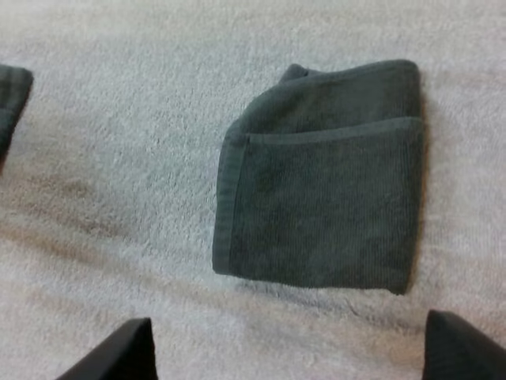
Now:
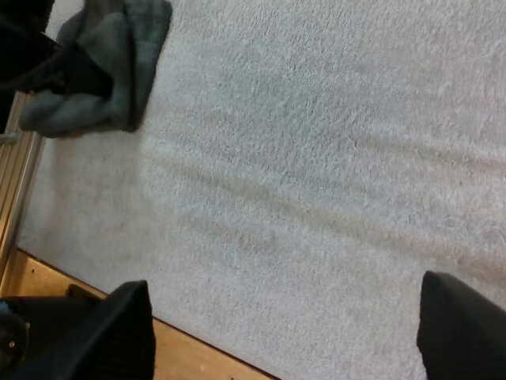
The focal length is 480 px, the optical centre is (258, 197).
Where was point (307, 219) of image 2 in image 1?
[168, 292]
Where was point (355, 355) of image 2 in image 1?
out of view
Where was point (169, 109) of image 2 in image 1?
[24, 178]
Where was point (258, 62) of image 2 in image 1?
[121, 135]
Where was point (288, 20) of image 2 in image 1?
[153, 97]
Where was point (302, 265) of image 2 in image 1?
[163, 341]
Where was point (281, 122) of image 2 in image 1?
[144, 193]
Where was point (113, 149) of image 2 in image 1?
out of view
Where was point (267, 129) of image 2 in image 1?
[130, 200]
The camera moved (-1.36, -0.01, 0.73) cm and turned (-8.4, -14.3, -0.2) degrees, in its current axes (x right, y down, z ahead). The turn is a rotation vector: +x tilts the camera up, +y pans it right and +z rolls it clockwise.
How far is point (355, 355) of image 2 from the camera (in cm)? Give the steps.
Match in image 1: out of view, so can't triangulate
Depth by eye ≈ 36.8 cm
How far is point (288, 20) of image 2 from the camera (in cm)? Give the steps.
Match in image 1: (153, 97)
Lens distortion: small
Corrected for the turn = (153, 97) rotated by (8.4, 14.3, 0.2) degrees = (273, 23)
Shift in x = 273 - 288 = -15 px
Pixels from centre = 273 - 258 = 15 px
Depth = (focal length · move right - pixels from centre · move ahead) / shift = (480 · (-1.36) - 15 · 0.73) / (-15) = (-652.8 - 10.95) / (-15) = -663.75 / (-15) = 44.2 cm
